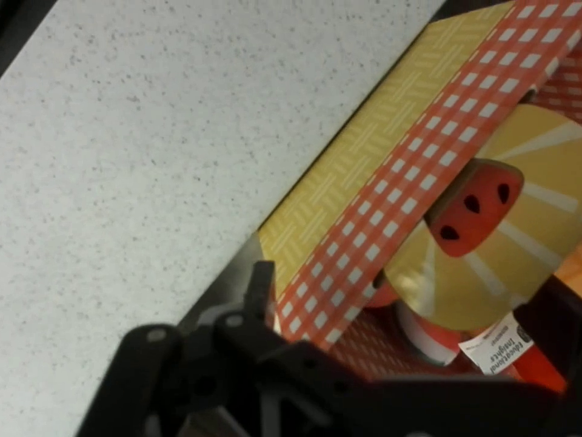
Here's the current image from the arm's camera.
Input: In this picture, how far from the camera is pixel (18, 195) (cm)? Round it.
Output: 24 centimetres
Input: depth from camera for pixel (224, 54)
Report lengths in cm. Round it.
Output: 23 centimetres
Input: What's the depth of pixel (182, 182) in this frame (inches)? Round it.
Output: 9 inches
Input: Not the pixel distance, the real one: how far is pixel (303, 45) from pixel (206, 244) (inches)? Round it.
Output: 5 inches
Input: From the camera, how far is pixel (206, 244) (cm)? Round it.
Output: 24 centimetres
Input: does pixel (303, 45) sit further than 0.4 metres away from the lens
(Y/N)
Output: N
